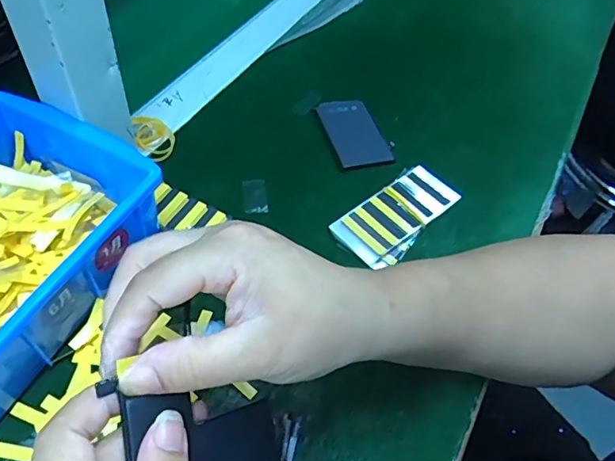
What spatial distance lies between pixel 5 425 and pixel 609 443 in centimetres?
55.8

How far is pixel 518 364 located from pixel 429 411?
59mm

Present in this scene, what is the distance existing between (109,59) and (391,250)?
22.9 cm

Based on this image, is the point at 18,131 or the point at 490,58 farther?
the point at 490,58

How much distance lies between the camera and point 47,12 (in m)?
0.26

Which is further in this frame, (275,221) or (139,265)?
(275,221)

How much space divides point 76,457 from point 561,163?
434mm

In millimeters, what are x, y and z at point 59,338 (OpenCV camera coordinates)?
(-153, 67, 294)

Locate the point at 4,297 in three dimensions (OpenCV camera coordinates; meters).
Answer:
(-0.177, 0.039, 0.279)

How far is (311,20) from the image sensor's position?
546mm

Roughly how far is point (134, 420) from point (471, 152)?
36.4 cm

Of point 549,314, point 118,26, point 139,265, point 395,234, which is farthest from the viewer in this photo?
point 118,26

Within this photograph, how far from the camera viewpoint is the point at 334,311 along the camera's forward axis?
194 mm

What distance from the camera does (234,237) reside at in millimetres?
192

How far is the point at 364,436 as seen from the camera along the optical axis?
27.9 cm

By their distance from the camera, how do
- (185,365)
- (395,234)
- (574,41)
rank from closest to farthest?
(185,365)
(395,234)
(574,41)

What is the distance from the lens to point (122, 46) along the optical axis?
7.309ft

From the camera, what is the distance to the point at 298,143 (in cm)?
42.4

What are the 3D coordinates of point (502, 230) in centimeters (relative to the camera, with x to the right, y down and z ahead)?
(15.6, 0.1, 40.0)

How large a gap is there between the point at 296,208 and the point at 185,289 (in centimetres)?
20.1

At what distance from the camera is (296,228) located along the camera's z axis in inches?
14.49

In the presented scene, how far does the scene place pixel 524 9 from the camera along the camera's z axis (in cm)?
61.0
